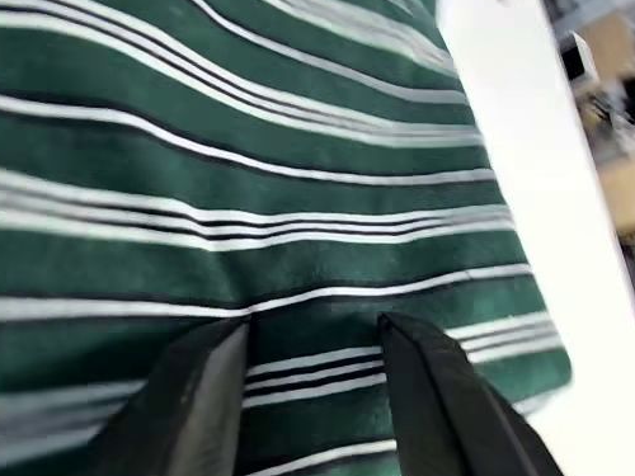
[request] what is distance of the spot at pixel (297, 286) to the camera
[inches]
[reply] 4.1 inches from the camera.
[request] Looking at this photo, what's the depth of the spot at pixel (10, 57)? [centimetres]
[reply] The spot at pixel (10, 57) sits about 9.2 centimetres away.
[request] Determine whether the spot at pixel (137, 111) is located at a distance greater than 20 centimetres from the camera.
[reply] No
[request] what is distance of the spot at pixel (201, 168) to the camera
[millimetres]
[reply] 108 millimetres from the camera.
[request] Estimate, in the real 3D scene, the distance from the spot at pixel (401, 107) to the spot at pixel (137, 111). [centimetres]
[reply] It comes to 10.7 centimetres.
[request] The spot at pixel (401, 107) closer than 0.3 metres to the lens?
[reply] Yes
